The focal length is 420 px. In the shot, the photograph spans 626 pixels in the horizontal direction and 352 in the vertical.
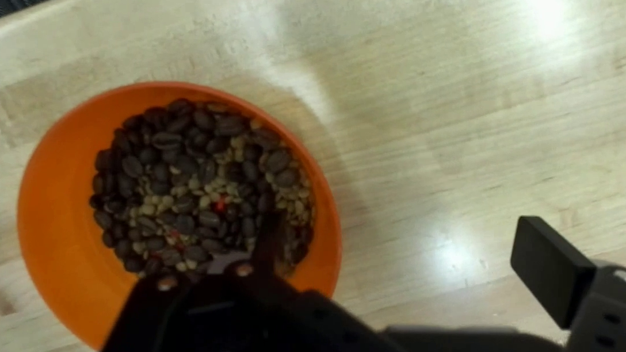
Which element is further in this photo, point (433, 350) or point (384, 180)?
point (384, 180)

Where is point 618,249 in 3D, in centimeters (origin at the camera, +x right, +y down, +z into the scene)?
(14.8, 3.6, 19.9)

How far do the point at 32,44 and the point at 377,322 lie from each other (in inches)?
8.12

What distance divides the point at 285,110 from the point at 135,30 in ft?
0.235

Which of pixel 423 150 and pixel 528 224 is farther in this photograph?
pixel 423 150

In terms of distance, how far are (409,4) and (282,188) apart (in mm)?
93

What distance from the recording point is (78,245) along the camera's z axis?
0.641ft

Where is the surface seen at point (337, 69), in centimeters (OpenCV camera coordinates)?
(1.1, -4.6, 18.3)

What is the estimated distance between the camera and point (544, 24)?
174 millimetres

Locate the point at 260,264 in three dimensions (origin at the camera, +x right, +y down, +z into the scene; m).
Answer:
(-0.015, 0.025, 0.118)

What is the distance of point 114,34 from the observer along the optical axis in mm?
185

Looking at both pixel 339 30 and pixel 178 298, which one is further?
pixel 339 30

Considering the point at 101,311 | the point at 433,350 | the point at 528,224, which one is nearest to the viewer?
the point at 433,350

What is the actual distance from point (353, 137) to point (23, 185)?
137mm

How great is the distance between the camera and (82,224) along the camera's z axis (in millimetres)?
197

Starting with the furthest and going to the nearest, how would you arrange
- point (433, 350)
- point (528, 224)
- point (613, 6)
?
point (613, 6) > point (528, 224) > point (433, 350)

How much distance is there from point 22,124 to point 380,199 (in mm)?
168

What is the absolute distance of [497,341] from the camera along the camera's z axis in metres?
0.090

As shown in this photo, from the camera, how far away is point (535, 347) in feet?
0.288

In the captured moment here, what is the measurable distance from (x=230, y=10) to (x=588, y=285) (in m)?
0.163

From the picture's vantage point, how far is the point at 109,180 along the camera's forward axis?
191 mm

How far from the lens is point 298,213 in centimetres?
18.7

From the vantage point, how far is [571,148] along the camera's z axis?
187mm
